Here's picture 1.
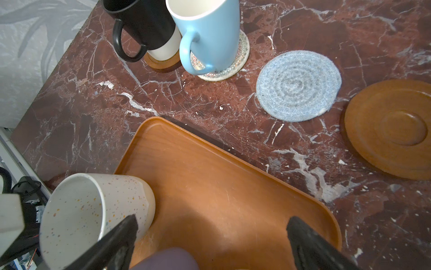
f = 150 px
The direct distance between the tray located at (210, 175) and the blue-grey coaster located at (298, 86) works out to 17.3 cm.
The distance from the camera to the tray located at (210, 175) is 22.3 cm.
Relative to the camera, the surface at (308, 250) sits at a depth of 7.4 cm.
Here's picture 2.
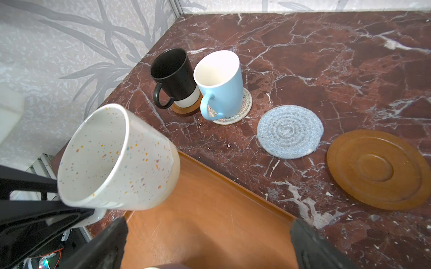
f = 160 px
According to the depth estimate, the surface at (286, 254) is 23.1 cm from the camera.
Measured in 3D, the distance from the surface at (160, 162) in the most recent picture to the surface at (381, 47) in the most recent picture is 45.8 cm.
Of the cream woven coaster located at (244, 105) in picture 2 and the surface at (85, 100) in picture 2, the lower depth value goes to the cream woven coaster located at (244, 105) in picture 2.
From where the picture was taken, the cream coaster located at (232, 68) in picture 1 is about 25.1 cm away.
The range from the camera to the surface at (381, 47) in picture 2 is 34.1 cm.
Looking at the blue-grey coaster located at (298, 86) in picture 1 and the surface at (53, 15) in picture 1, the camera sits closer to the blue-grey coaster located at (298, 86) in picture 1.
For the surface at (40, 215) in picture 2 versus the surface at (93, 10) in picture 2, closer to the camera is the surface at (40, 215) in picture 2.
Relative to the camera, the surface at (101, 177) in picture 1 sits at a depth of 17.4 cm.
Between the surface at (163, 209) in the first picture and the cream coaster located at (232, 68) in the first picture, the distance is 23.6 cm.
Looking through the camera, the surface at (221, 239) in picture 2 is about 26.0 cm away.
